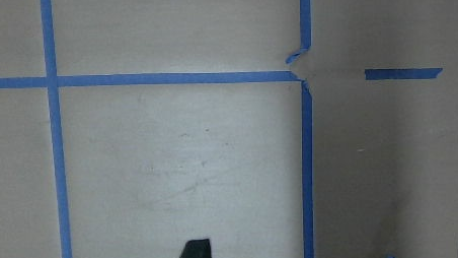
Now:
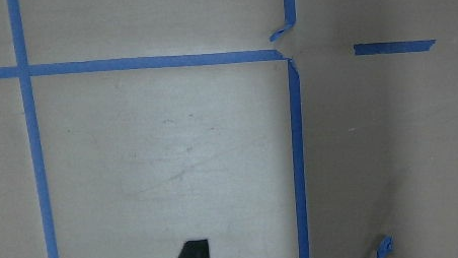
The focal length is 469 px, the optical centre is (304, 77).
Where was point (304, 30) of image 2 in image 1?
[318, 54]
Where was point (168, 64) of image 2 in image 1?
[189, 81]
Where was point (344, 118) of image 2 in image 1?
[352, 139]
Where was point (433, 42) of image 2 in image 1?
[440, 70]
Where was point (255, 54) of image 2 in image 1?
[271, 75]
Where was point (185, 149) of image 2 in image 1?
[200, 163]
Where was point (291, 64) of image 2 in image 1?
[304, 85]
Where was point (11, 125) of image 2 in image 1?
[37, 132]
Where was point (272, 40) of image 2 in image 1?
[287, 62]
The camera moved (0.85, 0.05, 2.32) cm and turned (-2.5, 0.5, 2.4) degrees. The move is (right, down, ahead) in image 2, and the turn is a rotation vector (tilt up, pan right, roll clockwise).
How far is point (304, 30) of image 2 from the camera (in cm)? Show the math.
In image 1: (318, 54)
Lens distortion: small
Without the rotation = (318, 54) rotated by (2.5, -0.5, -2.4) degrees = (313, 33)
Shift in x = 313 − 304 = 9 px, too small to triangulate
Depth ≈ 42.3 cm
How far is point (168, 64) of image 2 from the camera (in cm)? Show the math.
In image 1: (189, 81)
Lens distortion: small
Without the rotation = (189, 81) rotated by (2.5, -0.5, -2.4) degrees = (184, 65)
Shift in x = 184 − 168 = 16 px
Pixels from centre = 184 − 304 = -120 px
Depth = (focal length × move right − pixels from centre × move ahead) ÷ shift = (469 × 0.85 − (-120) × 2.32) ÷ 16 = (398.65 − (-278.4)) ÷ 16 = 677.05 ÷ 16 = 42.3 cm
